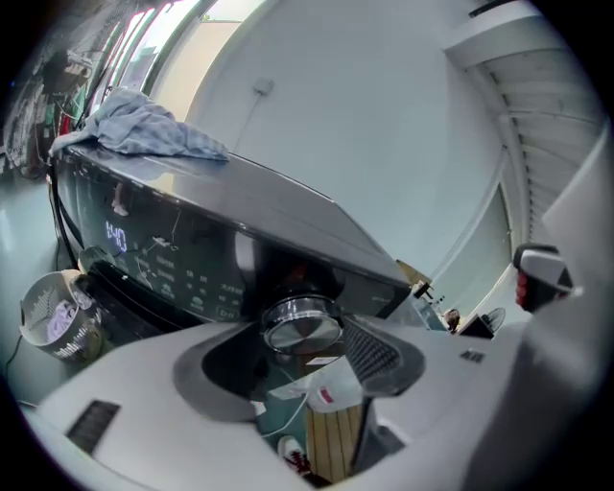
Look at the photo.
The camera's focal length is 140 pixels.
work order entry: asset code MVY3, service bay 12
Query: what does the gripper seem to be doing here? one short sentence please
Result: it seems to be gripping or turning the round metallic knob on the black appliance.
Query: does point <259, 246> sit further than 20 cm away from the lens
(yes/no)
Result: No
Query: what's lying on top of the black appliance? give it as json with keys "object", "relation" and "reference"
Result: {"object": "blue-grey cloth", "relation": "on", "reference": "black appliance"}
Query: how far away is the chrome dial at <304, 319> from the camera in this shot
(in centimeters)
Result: 10.2 cm
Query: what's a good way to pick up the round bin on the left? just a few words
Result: by the rim, keeping it upright
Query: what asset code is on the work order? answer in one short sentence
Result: the asset code is MVY3.
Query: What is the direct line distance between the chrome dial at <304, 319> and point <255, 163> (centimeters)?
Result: 49.0 cm
